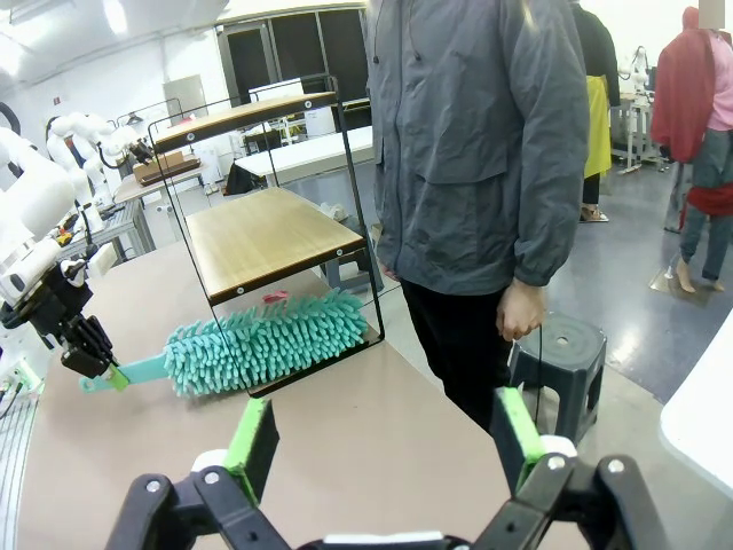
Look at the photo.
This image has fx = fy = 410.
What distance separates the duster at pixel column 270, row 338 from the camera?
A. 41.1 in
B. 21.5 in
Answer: B. 21.5 in
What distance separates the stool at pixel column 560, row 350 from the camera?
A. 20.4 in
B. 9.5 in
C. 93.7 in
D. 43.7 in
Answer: D. 43.7 in
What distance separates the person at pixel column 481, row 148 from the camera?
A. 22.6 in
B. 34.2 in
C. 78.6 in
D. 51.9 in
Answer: A. 22.6 in
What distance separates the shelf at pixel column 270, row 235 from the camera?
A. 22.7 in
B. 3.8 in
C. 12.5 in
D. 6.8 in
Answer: A. 22.7 in
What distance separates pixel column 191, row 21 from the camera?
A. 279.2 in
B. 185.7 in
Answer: B. 185.7 in
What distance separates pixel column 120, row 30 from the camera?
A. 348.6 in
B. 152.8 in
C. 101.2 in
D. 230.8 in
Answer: B. 152.8 in
